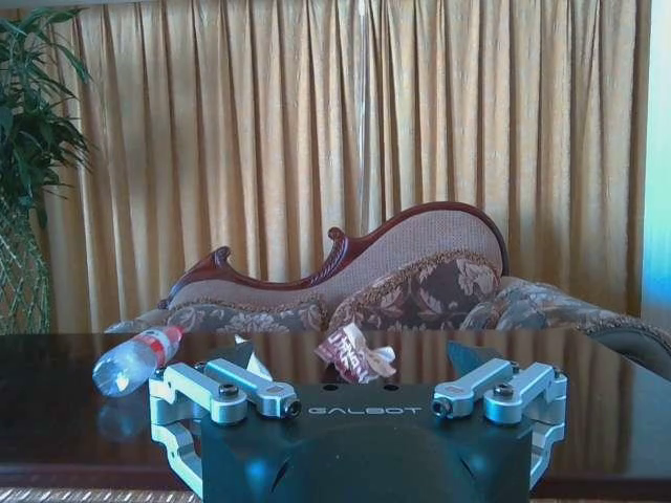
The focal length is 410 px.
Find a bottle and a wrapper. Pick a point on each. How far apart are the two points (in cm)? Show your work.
Bottle: pixel (136, 359), depth ≈ 56.1 cm
Wrapper: pixel (354, 354), depth ≈ 56.3 cm
Difference across the image ≈ 30.0 cm
Depth difference = 56.3 − 56.1 = 0.2 cm
Total distance = √(difference across the image² + depth difference²) = √(30.0² + 0.2²) = 30.0 cm
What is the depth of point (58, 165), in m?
2.152
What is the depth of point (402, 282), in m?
1.726
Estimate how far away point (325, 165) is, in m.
2.479
